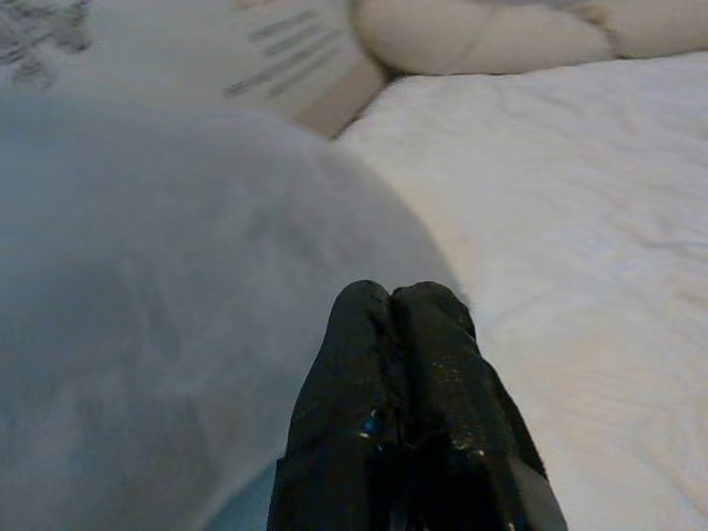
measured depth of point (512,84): 81.1 centimetres
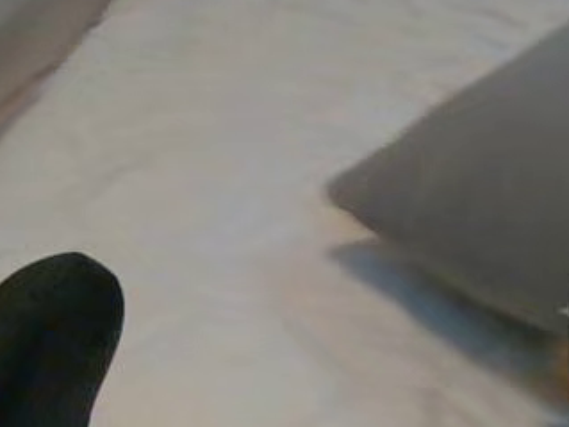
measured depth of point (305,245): 47.1 centimetres
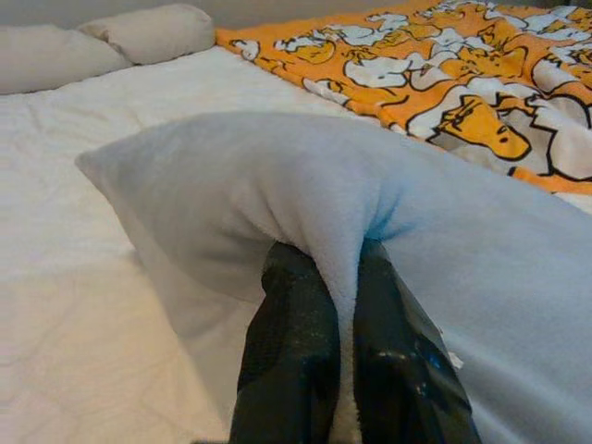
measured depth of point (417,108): 57.5 centimetres
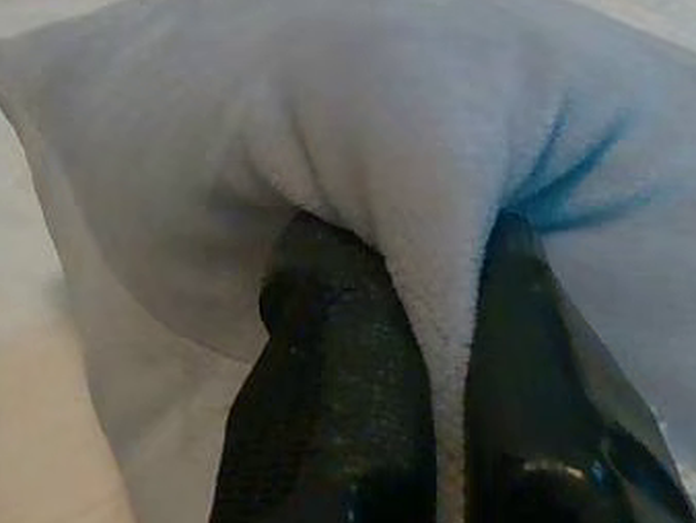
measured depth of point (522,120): 9.0 centimetres
